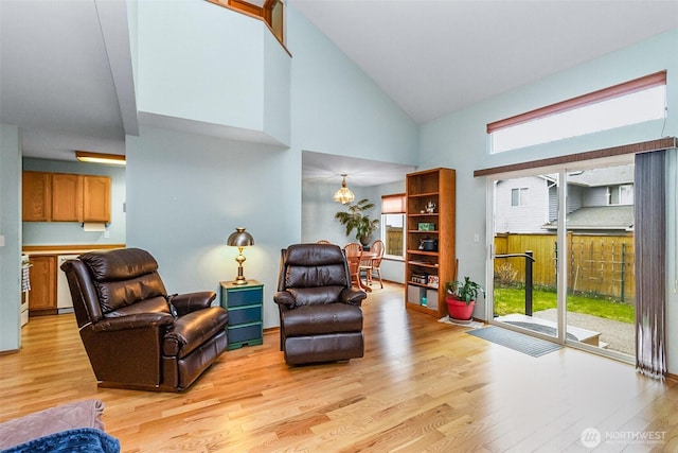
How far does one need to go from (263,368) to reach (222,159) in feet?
7.77

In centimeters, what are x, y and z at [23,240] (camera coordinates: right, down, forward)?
(-475, 21, 458)

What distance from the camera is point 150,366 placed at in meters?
2.33

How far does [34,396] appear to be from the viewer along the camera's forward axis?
2.33 m

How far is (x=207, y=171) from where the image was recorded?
140 inches

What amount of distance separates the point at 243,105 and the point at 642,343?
172 inches

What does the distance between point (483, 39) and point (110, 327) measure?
14.8 feet

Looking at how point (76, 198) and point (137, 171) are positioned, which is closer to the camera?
point (137, 171)

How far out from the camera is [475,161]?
4289 mm

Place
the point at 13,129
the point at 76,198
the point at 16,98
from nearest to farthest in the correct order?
the point at 16,98 < the point at 13,129 < the point at 76,198

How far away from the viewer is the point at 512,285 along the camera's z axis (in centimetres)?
400

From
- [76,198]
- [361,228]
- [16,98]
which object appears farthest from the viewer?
[361,228]

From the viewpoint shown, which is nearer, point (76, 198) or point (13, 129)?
point (13, 129)

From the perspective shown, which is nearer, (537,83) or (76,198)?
(537,83)

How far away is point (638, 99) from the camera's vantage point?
2871mm

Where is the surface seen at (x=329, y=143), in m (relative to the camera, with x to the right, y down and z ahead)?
(-0.13, -1.16, 4.25)

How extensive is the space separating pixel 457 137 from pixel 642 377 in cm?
335

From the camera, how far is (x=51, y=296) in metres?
4.33

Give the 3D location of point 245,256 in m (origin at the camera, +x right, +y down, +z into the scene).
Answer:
(-1.16, 0.37, 3.77)

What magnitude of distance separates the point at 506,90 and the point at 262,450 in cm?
452

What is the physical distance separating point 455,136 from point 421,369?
11.0 ft

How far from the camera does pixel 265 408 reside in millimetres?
2178

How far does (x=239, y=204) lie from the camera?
3.74 m
